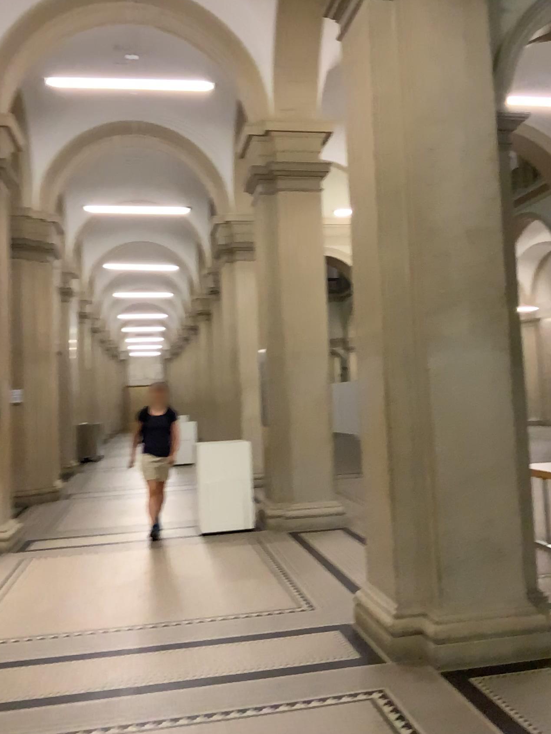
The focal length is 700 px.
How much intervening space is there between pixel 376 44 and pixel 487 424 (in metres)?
2.41

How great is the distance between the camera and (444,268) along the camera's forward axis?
401cm

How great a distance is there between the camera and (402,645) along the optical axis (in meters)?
3.94

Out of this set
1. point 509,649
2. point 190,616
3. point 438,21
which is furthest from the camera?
point 190,616

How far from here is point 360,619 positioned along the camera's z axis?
438cm

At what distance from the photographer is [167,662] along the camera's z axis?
404 cm

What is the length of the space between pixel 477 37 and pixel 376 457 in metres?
2.63

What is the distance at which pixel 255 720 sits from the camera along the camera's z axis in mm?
3279

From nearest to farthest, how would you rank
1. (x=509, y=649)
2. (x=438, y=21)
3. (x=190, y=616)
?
1. (x=509, y=649)
2. (x=438, y=21)
3. (x=190, y=616)

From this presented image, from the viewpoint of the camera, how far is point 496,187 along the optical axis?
164 inches

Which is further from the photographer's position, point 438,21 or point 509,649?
point 438,21

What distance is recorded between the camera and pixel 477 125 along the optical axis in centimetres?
416

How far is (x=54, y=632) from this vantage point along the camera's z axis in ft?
15.2

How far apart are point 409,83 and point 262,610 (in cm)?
355

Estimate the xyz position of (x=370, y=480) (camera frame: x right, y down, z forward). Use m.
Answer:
(0.59, 0.70, 4.35)

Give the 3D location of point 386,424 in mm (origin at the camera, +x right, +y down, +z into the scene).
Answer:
(661, 344, 4155)

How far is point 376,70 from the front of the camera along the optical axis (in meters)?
4.23

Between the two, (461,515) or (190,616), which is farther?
(190,616)

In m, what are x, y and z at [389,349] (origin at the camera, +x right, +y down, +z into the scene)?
(0.68, -0.10, 4.14)

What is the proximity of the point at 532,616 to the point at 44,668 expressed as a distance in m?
2.78

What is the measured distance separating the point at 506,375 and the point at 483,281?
1.87 ft

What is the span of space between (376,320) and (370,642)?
190 cm

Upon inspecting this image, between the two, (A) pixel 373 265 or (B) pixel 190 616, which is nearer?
(A) pixel 373 265
